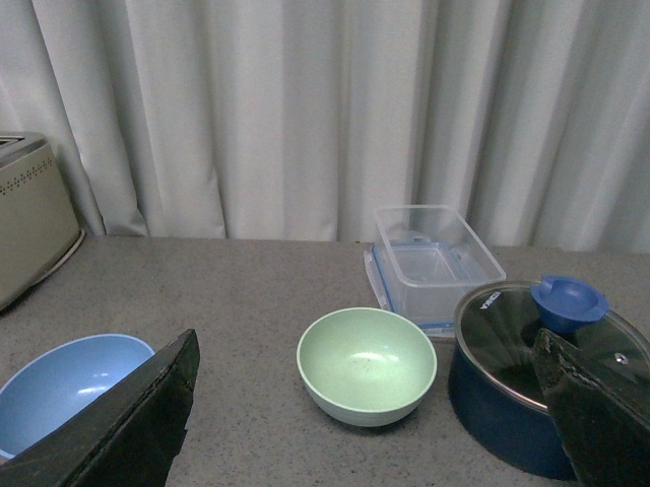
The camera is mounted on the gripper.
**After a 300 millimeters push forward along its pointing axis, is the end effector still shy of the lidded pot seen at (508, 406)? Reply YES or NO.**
NO

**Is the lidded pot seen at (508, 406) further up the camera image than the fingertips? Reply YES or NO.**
NO

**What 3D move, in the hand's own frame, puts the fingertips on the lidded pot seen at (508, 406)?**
Right by 138 millimeters; down by 200 millimeters; forward by 139 millimeters

